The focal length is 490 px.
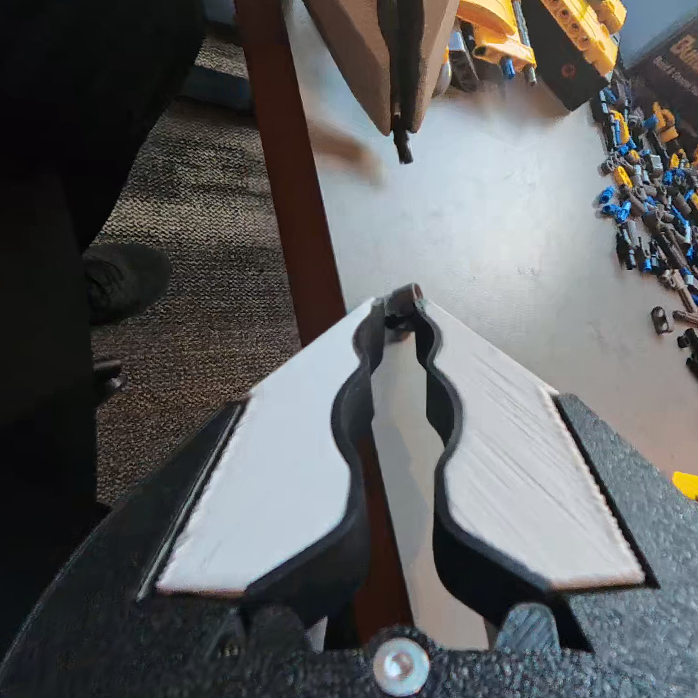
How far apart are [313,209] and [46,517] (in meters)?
0.17

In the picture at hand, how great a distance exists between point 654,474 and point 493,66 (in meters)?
0.23

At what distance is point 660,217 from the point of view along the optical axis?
27.7 centimetres

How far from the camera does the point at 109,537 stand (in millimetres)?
73

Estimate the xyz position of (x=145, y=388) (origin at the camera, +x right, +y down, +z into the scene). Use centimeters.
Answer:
(-29.6, 5.9, 76.7)

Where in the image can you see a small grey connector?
(403, 300)

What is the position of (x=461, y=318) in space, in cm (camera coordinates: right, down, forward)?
(4.2, -1.1, 17.6)

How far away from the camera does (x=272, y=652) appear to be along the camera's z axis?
56mm

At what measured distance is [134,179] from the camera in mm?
841

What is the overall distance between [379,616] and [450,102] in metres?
0.20

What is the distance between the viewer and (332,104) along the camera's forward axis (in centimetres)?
17.1

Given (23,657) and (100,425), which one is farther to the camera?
(100,425)

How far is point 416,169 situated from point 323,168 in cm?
4.2

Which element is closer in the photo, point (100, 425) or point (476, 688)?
point (476, 688)

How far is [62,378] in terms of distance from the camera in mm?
333

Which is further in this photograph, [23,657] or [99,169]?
[99,169]

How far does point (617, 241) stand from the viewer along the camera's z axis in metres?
0.26

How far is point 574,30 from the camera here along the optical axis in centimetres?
22.8
